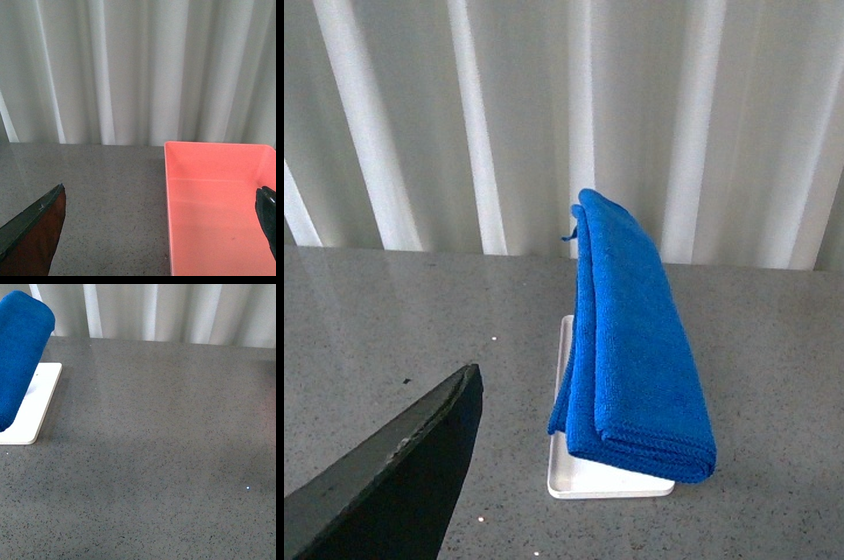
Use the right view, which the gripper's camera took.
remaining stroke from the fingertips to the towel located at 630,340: 7.4 inches
